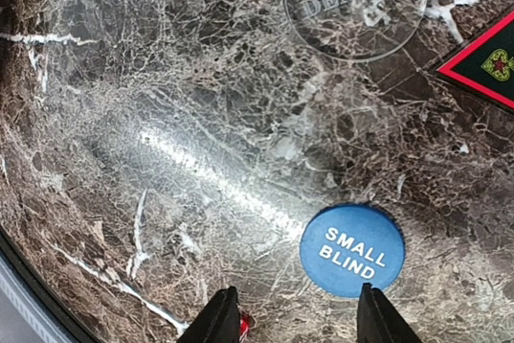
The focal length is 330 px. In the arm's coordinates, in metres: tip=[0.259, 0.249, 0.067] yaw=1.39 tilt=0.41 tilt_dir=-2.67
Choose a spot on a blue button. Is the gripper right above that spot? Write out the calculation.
Blue button: at (351, 246)
Going straight down, the gripper lands at: (328, 238)
Error right in the image ≈ 0.011 m
Error up in the image ≈ -0.003 m
Image right, in the arm's axes = (cos(yaw), sin(yaw)) = (cos(1.39), sin(1.39)) = (0.180, 0.984)
Image up, in the arm's axes = (-sin(yaw), cos(yaw)) = (-0.984, 0.180)
Move = error right × image right + error up × image up = 0.011 × (0.180, 0.984) + (-0.003) × (-0.984, 0.180) = (0.005, 0.010) m
Target = tip + move = (0.259, 0.249) + (0.005, 0.010) = (0.264, 0.259) m
Length of the move = √(0.005² + 0.010²) = 0.011 m
Lined up (within 0.02 m)? 0.011 < 0.02, so yes
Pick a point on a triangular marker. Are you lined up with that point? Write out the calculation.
Triangular marker: at (509, 64)
Going straight down, the gripper lands at: (328, 238)
Error right in the image ≈ 0.073 m
Error up in the image ≈ 0.077 m
Image right, in the arm's axes = (cos(yaw), sin(yaw)) = (cos(1.39), sin(1.39)) = (0.180, 0.984)
Image up, in the arm's axes = (-sin(yaw), cos(yaw)) = (-0.984, 0.180)
Move = error right × image right + error up × image up = 0.073 × (0.180, 0.984) + 0.077 × (-0.984, 0.180) = (-0.063, 0.086) m
Target = tip + move = (0.259, 0.249) + (-0.063, 0.086) = (0.196, 0.335) m
Length of the move = √((-0.063)² + 0.086²) = 0.107 m
Lined up (within 0.02 m)? 0.107 ≥ 0.02, so no
